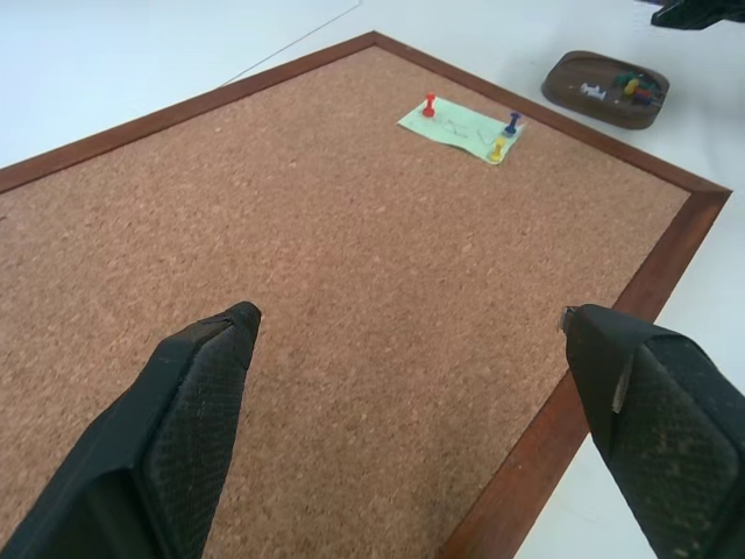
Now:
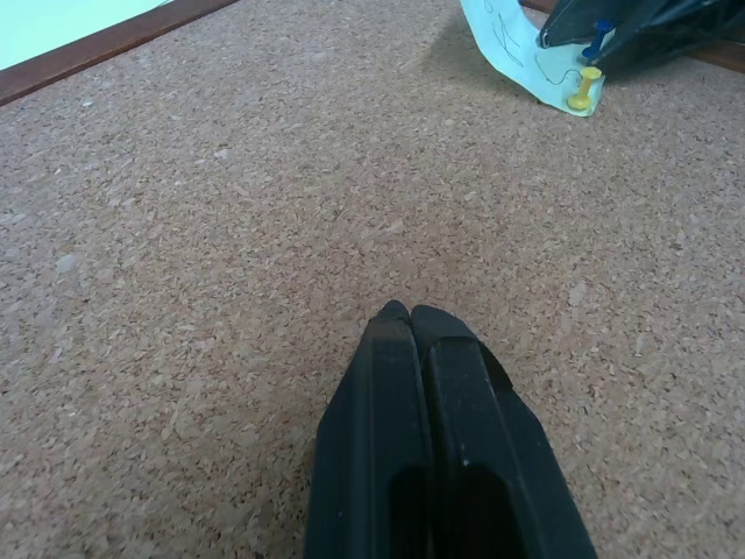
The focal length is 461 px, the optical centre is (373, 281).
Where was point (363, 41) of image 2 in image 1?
[377, 108]
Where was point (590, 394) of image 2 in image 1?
[460, 287]
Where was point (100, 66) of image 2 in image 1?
[223, 108]
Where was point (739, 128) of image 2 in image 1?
[583, 180]
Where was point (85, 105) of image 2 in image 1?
[216, 130]
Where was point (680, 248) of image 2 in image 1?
[525, 235]
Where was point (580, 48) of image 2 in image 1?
[504, 126]
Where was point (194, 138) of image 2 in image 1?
[278, 154]
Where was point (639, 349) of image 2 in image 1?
[489, 273]
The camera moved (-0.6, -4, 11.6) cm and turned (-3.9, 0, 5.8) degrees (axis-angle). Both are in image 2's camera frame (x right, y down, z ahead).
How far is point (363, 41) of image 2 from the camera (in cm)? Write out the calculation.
Same point in image 1: (377, 108)
Lens distortion: small
Without the rotation = (377, 108) rotated by (3.9, 0, -5.8) degrees = (357, 72)
Parallax in y = 72 - 41 = 31 px
Pixels from centre = 72 - 281 = -209 px
Depth = (focal length * move down - pixels from centre * move ahead) / parallax = (461 * (-4) - (-209) * 11.6) / 31 = (-1844 - (-2424.4)) / 31 = 580.4 / 31 = 18.7 cm
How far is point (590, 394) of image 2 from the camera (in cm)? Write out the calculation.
Same point in image 1: (460, 287)
Lens distortion: small
Without the rotation = (460, 287) rotated by (3.9, 0, -5.8) degrees = (459, 247)
Parallax in y = 247 - 394 = -147 px
Pixels from centre = 247 - 281 = -34 px
Depth = (focal length * move down - pixels from centre * move ahead) / parallax = (461 * (-4) - (-34) * 11.6) / (-147) = (-1844 - (-394.4)) / (-147) = -1449.6 / (-147) = 9.9 cm
